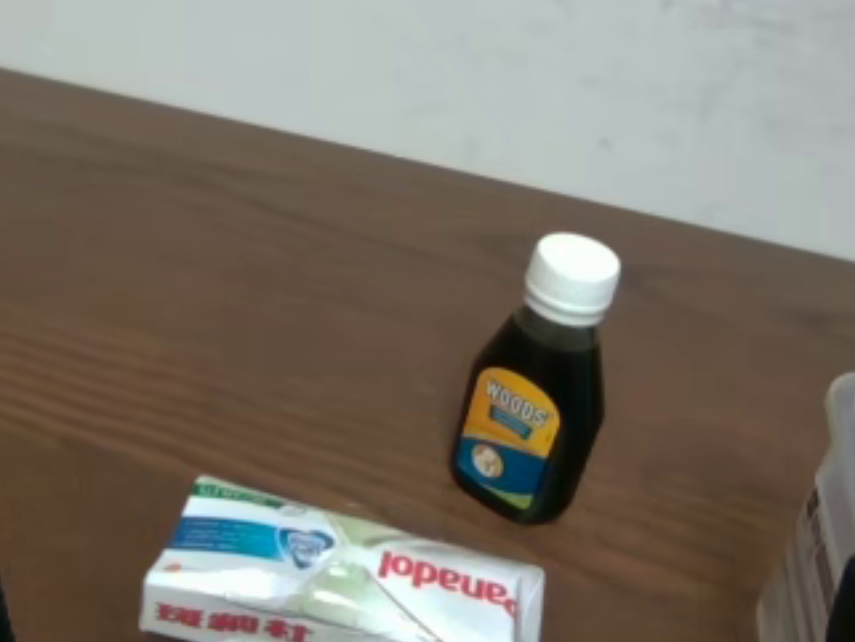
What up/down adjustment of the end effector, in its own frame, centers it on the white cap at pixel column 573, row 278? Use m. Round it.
The gripper's vertical error to the white cap at pixel column 573, row 278, expressed in its own frame, is 0.05 meters down.
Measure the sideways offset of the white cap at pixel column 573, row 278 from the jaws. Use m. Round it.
Just about 0.06 meters to the right.
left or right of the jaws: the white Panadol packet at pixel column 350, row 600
It's left for the white Panadol packet at pixel column 350, row 600.
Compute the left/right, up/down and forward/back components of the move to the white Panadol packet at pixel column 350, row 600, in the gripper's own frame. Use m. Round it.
Measured from the fingertips in the end effector's frame, the white Panadol packet at pixel column 350, row 600 lies 0.01 meters to the left, 0.12 meters down and 0.12 meters forward.
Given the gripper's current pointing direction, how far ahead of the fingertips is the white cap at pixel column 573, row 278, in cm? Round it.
19 centimeters forward.
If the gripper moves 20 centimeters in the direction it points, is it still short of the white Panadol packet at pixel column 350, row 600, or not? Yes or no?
No
